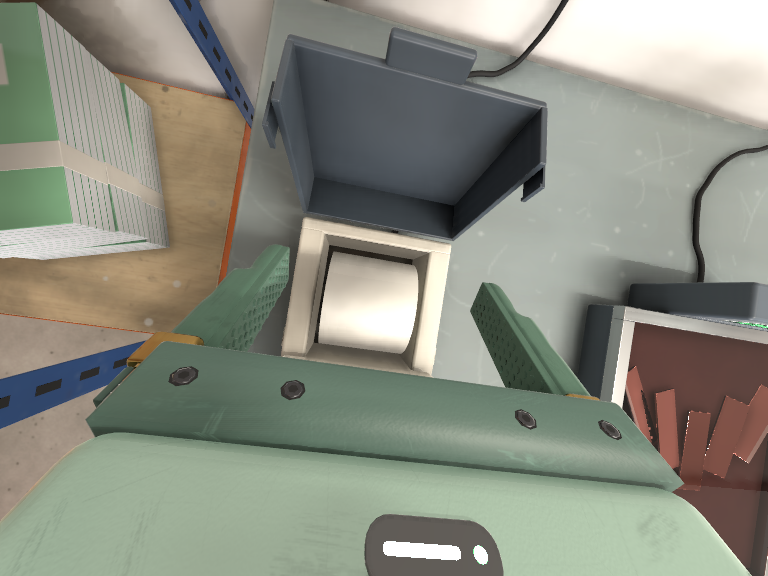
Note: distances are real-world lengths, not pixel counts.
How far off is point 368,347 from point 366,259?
0.076m

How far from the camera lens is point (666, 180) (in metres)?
0.370

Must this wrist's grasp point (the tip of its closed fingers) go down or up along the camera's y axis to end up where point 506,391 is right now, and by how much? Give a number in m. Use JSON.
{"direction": "down", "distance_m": 0.029}

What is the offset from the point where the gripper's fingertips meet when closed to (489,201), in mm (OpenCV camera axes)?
(68, -53, 34)

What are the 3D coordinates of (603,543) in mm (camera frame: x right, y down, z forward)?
(34, 40, 44)

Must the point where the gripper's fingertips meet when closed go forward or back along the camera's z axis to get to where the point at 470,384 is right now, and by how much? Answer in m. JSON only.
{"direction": "back", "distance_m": 0.085}

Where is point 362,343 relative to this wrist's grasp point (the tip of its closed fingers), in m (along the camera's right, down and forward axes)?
(-0.019, 0.051, 0.087)

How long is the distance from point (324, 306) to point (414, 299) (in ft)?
0.235

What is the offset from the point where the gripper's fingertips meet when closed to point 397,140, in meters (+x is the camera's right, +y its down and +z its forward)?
(0.008, -0.091, 0.030)

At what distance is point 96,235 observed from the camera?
389 mm

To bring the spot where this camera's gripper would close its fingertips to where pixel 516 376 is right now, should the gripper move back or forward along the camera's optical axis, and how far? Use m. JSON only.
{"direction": "back", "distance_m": 0.043}

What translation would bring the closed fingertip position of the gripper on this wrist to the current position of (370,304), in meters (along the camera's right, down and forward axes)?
(-0.012, 0.017, 0.071)

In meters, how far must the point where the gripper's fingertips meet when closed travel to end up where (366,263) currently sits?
0.091

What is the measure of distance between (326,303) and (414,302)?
7.0cm

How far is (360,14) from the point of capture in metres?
0.317

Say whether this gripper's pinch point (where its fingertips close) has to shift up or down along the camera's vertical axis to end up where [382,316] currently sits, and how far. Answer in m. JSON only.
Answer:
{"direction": "down", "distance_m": 0.026}

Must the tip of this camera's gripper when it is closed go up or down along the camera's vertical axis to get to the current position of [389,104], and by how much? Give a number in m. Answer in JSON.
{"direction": "up", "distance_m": 0.097}

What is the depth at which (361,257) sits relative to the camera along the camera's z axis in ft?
0.823

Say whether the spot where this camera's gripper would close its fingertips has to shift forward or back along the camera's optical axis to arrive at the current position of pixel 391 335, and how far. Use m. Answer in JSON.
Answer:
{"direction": "forward", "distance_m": 0.079}

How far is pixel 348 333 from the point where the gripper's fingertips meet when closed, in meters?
0.092
